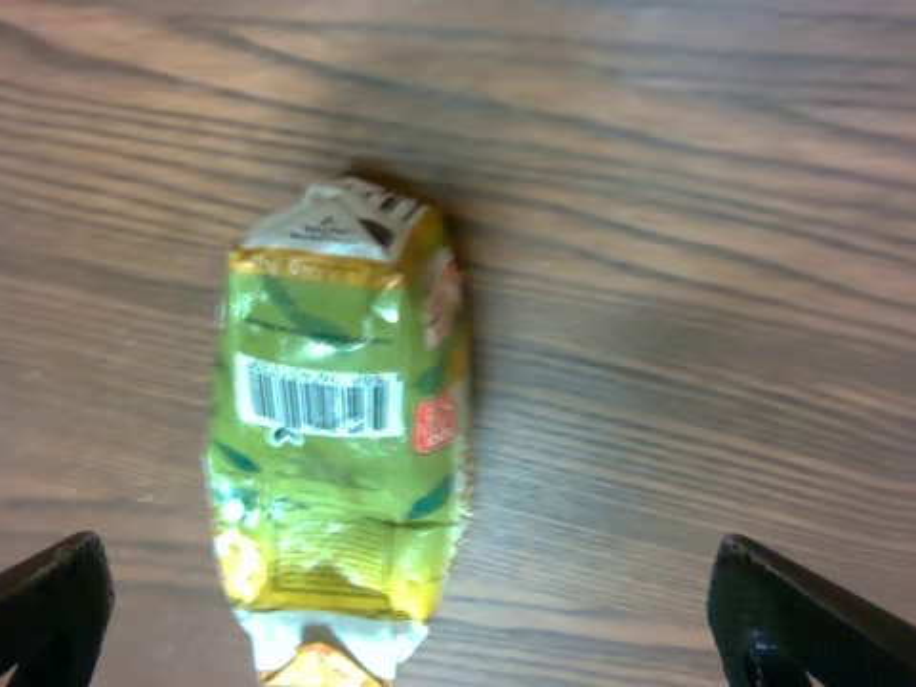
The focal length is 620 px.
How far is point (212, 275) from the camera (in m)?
0.187
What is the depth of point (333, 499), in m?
0.150
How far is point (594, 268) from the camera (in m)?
0.165
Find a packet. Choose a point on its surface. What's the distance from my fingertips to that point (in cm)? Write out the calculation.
Where the fingertips would meet: pixel (405, 568), depth ≈ 9.5 cm
Packet: pixel (338, 460), depth ≈ 14.4 cm
Forward = object depth - fingertip depth = 14.4 - 9.5 = 4.9 cm
Right of the fingertips ≈ -1.6 cm
Down from the fingertips ≈ -0.7 cm
Distance = √(forward² + right² + down²) = √(4.9² + (-1.6)² + (-0.7)²) = 5.2 cm
